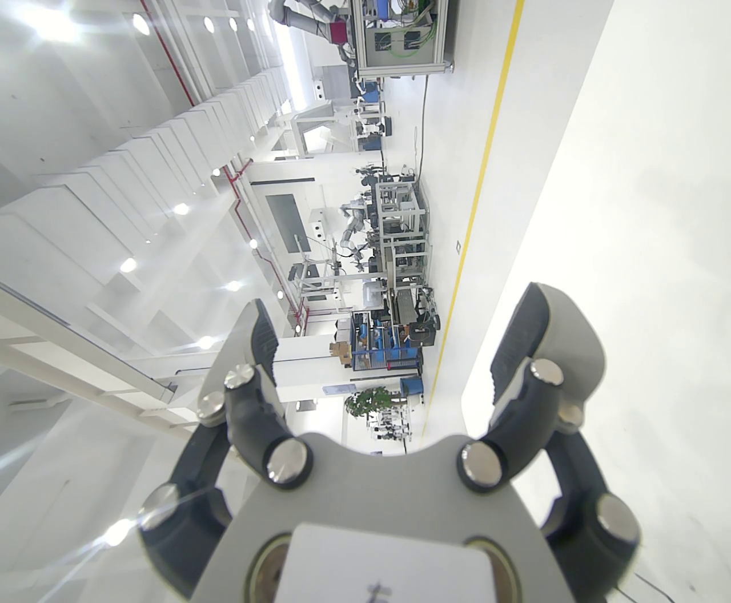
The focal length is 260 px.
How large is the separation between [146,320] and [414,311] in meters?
4.645

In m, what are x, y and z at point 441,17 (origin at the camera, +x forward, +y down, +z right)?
(2.163, -2.245, 0.460)

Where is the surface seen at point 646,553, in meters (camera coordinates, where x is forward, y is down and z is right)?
(0.234, 0.253, 0.242)

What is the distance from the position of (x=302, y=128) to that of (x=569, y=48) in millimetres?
9122

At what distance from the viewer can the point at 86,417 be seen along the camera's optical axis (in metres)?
4.145

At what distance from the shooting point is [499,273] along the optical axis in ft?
6.155

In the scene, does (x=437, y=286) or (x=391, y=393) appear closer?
(x=437, y=286)

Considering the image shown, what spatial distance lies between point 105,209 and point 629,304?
5179 millimetres

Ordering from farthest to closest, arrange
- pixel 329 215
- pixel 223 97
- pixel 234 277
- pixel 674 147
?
pixel 329 215, pixel 234 277, pixel 223 97, pixel 674 147

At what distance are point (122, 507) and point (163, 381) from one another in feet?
7.092

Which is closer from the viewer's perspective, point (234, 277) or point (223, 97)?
point (223, 97)

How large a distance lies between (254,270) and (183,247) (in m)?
2.793

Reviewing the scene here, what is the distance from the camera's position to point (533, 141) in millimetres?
1389

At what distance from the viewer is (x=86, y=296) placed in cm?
316.0

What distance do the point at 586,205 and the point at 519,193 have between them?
4.850ft

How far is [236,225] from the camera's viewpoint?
24.314 feet

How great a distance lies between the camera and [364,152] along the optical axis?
26.796 ft

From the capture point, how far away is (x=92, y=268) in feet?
10.562

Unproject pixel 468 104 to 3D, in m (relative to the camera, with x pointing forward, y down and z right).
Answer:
(2.195, -1.535, 0.700)

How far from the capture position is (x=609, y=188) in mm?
247

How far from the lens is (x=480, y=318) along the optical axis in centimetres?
231.8

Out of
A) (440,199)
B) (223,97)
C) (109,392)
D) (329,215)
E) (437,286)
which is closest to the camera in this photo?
(440,199)

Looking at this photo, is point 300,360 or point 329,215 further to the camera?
point 329,215
